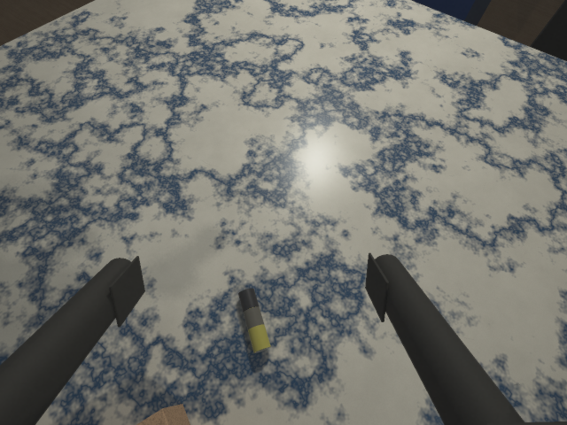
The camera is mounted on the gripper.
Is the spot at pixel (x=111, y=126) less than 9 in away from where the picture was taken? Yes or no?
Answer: no
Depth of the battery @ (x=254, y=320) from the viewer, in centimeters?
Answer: 25.2 cm
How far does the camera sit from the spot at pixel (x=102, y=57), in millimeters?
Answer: 427 mm
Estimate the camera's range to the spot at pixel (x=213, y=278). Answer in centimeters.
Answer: 28.2 cm
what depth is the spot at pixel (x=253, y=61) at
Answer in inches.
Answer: 17.1 in
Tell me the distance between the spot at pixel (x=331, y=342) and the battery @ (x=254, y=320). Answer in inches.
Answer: 2.7 in
